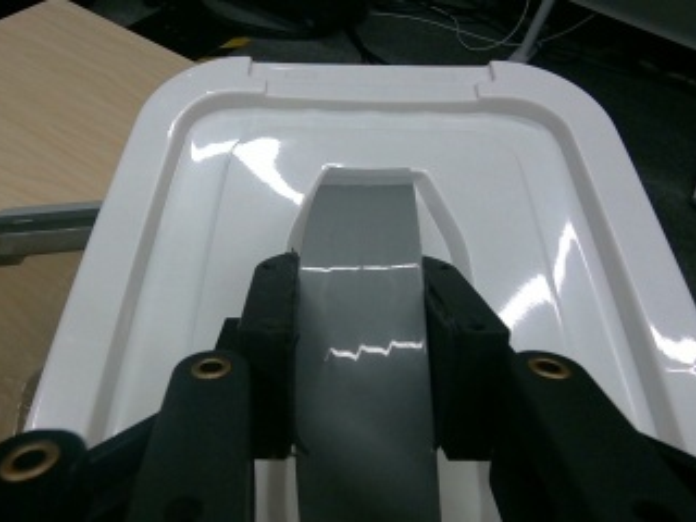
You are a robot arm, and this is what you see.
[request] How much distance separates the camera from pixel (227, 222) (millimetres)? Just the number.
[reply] 137
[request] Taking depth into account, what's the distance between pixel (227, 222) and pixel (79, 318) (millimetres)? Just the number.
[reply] 51
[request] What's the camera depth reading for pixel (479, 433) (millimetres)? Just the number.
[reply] 77
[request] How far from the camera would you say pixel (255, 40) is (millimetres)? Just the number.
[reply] 1737
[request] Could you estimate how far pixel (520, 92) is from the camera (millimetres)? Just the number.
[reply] 169
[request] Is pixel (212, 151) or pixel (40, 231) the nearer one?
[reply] pixel (212, 151)
